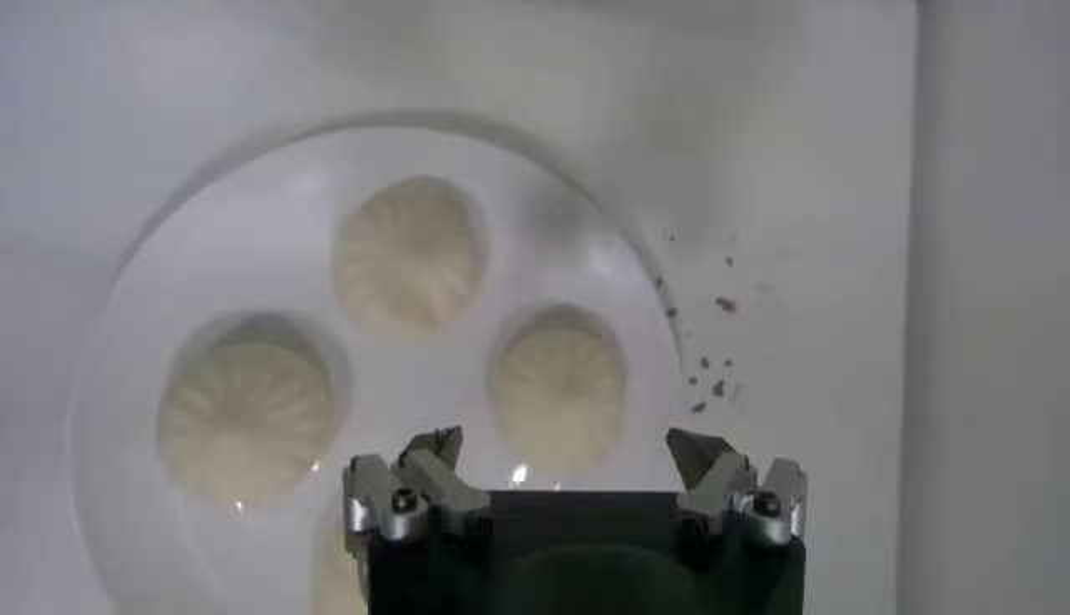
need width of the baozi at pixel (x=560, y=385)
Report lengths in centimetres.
8.7
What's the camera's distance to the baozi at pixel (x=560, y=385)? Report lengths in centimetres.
33.5
